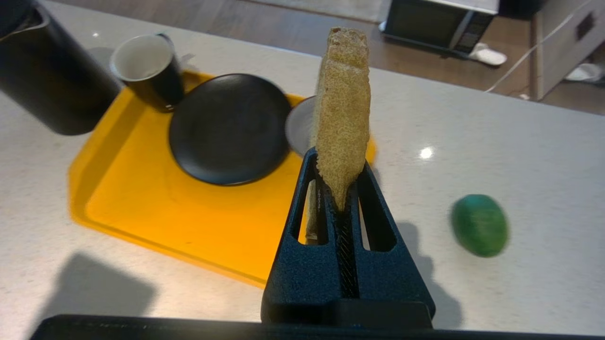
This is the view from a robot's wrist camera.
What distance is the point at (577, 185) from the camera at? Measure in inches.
18.0 in.

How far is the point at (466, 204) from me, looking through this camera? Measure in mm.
400 mm.

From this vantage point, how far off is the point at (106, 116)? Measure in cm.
48.7 cm.

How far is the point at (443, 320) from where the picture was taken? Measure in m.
0.386 m.

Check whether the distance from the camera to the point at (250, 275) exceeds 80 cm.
No.

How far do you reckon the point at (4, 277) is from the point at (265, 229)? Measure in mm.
366 mm.

